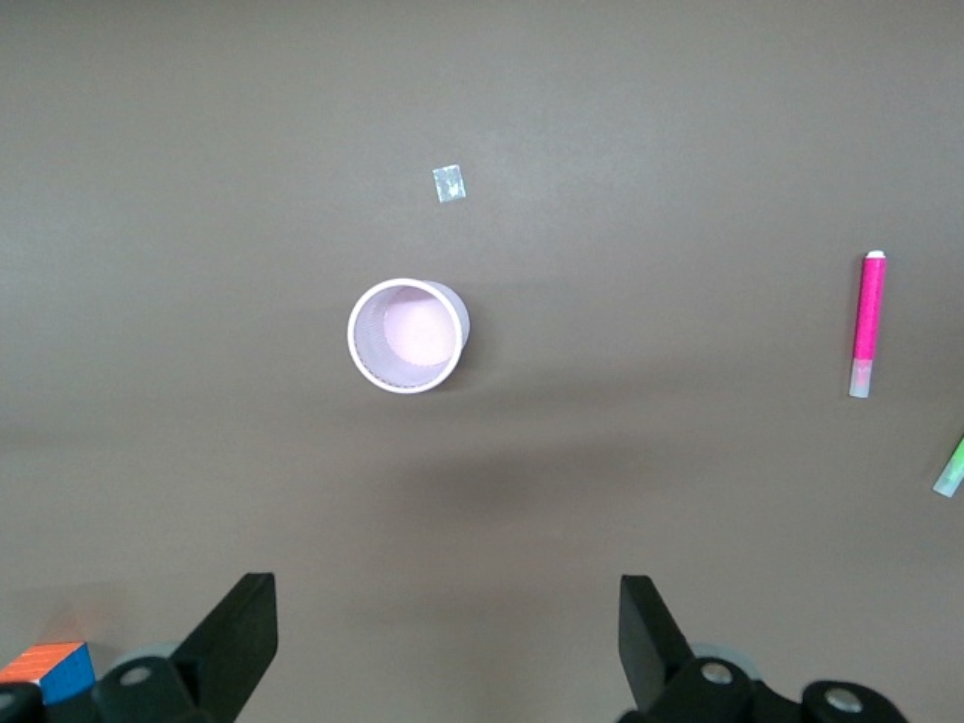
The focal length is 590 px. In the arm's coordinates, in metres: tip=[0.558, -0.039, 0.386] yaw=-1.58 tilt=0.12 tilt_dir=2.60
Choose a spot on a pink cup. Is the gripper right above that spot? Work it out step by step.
Pink cup: pixel (408, 336)
Spot straight below the gripper: (502, 353)
Error right in the image ≈ -0.086 m
Error up in the image ≈ 0.017 m
Image right, in the arm's axes = (cos(yaw), sin(yaw)) = (cos(-1.58), sin(-1.58)) = (-0.009, -1.000)
Image up, in the arm's axes = (-sin(yaw), cos(yaw)) = (1.000, -0.009)
Move = error right * image right + error up * image up = -0.086 * (-0.009, -1.000) + 0.017 * (1.000, -0.009) = (0.018, 0.086) m
New position = tip + move = (0.558, -0.039) + (0.018, 0.086) = (0.576, 0.047) m
Length of the move = sqrt(0.018^2 + 0.086^2) = 0.088 m
Lined up (within 0.02 m)? 0.088 >= 0.02, so no
